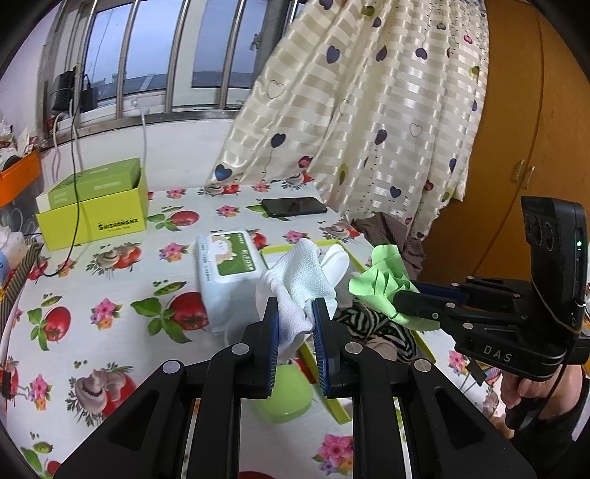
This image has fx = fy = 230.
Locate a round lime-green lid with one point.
(284, 398)
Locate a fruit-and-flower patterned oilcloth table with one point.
(122, 265)
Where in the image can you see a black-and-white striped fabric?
(372, 332)
